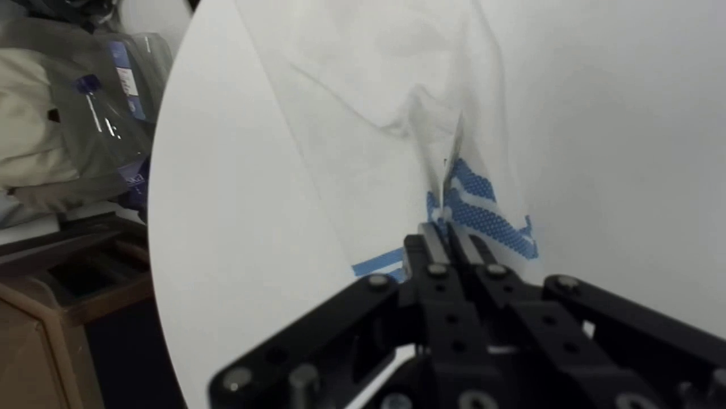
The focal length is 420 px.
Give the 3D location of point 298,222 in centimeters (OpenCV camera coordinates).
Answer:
(-5.9, 1.6, 37.7)

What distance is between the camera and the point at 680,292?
0.24 meters

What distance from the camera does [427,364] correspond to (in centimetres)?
9.0

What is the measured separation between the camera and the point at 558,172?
0.25m

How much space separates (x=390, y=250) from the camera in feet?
1.05

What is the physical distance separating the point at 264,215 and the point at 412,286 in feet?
0.96

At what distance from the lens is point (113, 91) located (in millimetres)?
635

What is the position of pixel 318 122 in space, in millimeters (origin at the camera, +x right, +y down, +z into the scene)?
(-35, -64, 327)

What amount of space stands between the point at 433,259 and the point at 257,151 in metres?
0.28

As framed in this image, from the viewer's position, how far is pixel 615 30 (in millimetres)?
220

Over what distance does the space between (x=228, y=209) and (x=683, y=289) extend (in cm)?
37.3

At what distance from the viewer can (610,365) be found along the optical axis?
0.270 ft

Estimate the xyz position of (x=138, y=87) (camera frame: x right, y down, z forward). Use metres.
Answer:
(-0.335, -0.175, 0.622)

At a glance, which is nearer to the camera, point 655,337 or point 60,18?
point 655,337

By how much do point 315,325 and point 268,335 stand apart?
0.37 metres

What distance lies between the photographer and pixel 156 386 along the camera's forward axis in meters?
0.76

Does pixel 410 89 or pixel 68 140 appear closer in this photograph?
pixel 410 89

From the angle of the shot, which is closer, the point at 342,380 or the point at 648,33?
the point at 342,380

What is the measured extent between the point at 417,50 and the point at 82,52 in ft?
2.01

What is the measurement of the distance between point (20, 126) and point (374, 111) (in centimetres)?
59.1

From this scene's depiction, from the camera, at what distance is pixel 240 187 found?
0.41 m

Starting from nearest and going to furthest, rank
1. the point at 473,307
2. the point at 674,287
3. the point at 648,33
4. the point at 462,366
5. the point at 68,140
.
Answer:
the point at 462,366 < the point at 473,307 < the point at 648,33 < the point at 674,287 < the point at 68,140

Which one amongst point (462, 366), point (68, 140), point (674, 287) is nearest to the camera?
point (462, 366)
